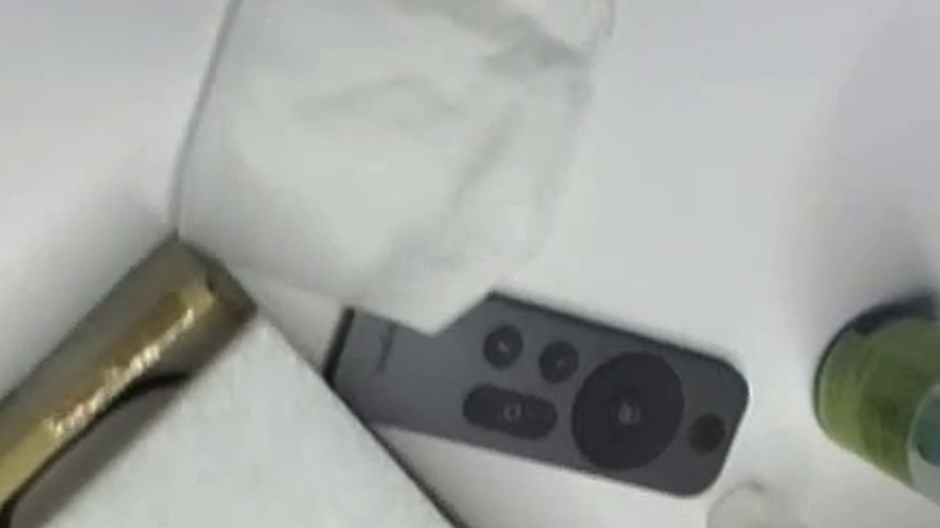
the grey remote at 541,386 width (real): 5 cm
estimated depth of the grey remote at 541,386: 49 cm
